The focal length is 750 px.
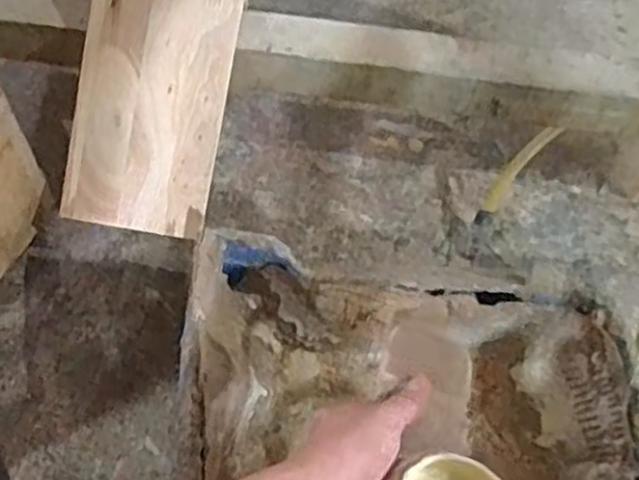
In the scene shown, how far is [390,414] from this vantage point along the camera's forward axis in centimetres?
43.2

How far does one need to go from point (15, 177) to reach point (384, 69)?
0.337 metres

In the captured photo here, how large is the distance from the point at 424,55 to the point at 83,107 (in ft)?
1.003

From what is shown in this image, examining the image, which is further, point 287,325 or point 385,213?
point 385,213

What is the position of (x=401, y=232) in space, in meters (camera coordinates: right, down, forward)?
(0.083, -0.007, 0.824)

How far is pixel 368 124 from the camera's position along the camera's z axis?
873mm

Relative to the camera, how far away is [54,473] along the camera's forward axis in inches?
25.29

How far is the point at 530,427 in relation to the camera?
719mm

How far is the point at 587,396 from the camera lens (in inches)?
27.15

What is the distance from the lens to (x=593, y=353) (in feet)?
2.271

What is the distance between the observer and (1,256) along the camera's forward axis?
2.123 feet

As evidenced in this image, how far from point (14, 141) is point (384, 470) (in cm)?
39.1

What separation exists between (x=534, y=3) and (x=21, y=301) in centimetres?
71.4

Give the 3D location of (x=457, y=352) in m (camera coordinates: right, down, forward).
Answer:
(0.086, 0.073, 0.502)

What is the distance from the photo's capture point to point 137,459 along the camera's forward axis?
26.12 inches

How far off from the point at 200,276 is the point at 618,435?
366mm

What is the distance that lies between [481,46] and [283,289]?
0.284m

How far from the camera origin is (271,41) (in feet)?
2.241

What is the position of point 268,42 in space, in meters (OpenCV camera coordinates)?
(-0.049, -0.176, 0.683)
